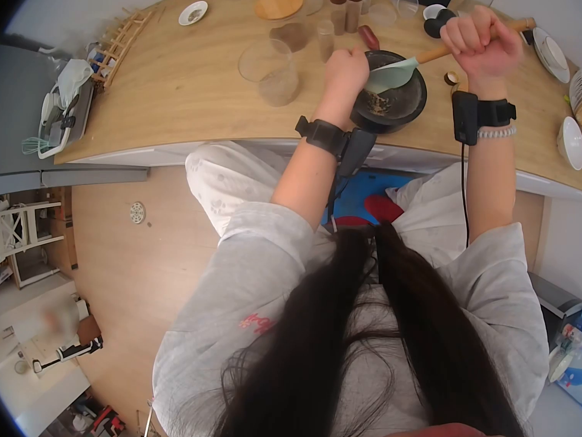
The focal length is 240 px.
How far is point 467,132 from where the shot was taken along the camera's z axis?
0.717 ft

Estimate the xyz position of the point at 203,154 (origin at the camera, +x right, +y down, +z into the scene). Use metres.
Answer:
(-0.182, -0.129, 0.453)

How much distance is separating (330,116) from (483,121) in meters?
0.203

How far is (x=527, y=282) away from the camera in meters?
0.164

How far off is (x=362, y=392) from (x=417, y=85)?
0.418 metres

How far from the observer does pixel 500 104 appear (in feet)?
0.584

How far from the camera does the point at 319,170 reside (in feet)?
0.992

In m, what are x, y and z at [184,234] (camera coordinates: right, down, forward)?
(-0.780, 0.113, 1.609)

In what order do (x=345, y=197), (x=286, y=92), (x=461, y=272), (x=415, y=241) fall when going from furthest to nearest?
(x=345, y=197)
(x=415, y=241)
(x=286, y=92)
(x=461, y=272)

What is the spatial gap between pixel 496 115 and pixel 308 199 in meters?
0.277

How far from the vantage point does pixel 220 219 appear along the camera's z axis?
449 mm

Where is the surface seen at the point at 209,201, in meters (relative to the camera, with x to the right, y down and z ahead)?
(-0.161, -0.033, 0.447)

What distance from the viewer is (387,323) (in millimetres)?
234

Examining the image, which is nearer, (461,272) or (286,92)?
(461,272)

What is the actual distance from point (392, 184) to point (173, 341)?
1.045 metres

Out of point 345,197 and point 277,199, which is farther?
point 345,197

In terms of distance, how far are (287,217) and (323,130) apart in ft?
0.397

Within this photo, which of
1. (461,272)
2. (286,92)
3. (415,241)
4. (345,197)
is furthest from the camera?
(345,197)

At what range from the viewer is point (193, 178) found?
1.498ft

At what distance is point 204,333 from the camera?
7.23 inches

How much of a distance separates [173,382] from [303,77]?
0.498m

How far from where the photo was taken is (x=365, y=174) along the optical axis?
97.8cm
